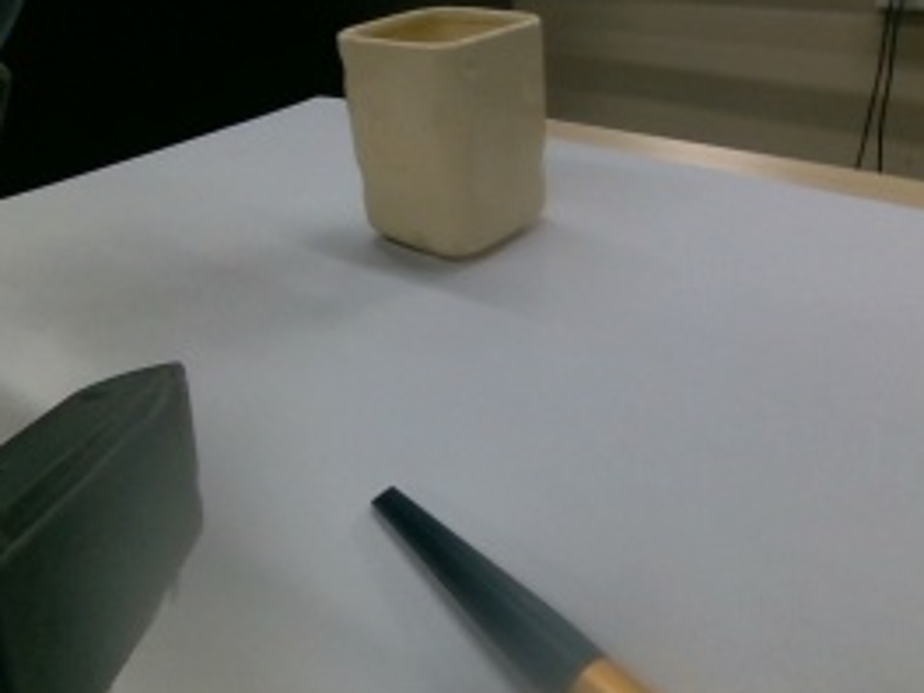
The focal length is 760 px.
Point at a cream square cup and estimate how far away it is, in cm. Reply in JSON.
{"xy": [442, 64], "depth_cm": 33.4}
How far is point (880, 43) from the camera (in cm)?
130.6
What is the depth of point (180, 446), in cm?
8.3
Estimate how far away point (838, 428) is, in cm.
26.2
